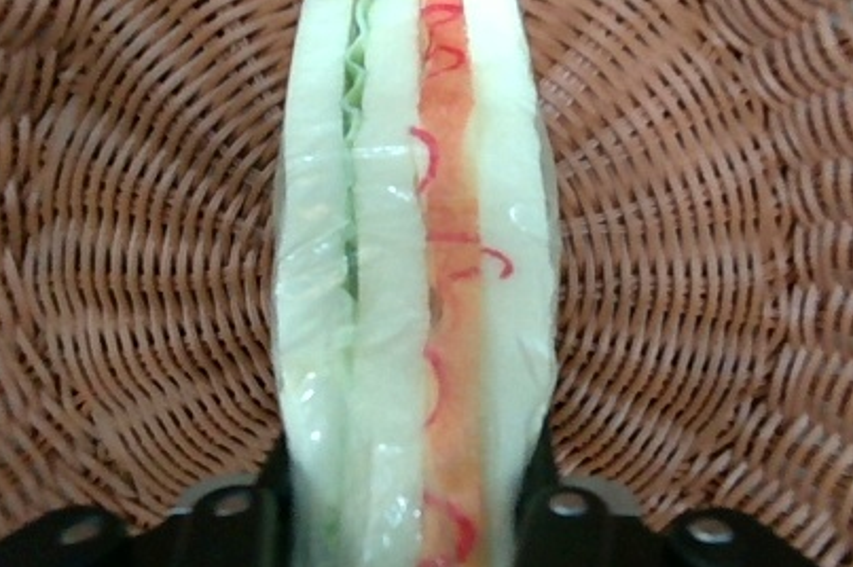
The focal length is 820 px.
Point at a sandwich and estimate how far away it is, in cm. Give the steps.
Pixel: (420, 295)
Endpoints: (275, 295), (556, 304)
Apparent span = √((556 - 275)² + (304 - 295)²) = 281 px
Physical span ≈ 4.8 cm
Distance = focal length × physical span / apparent span = 820 × 4.8 / 281 = 14.0 cm
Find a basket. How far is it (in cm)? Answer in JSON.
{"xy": [60, 189], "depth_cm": 23.0}
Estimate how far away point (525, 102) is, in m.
0.149
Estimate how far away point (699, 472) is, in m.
0.247
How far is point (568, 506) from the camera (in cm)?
11.6
